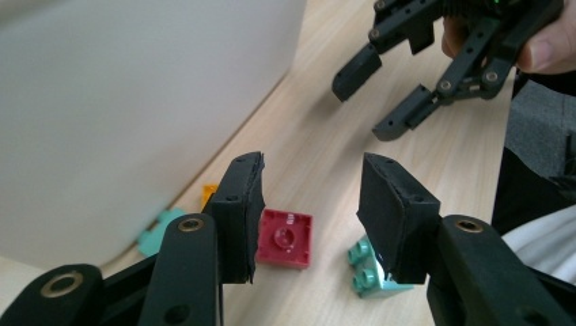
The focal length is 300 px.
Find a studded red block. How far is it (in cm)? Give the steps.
Pixel: (284, 239)
Opposite edges: (282, 265), (288, 212)
Size in pixels = sqrt((288 - 282)**2 + (265 - 212)**2) = 53 px
Actual size ~ 3.3 cm
Depth = focal length * actual size / size in pixels = 300 * 3.3 / 53 = 18.7 cm
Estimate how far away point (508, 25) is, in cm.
16.9
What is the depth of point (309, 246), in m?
0.174
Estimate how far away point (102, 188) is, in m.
0.120
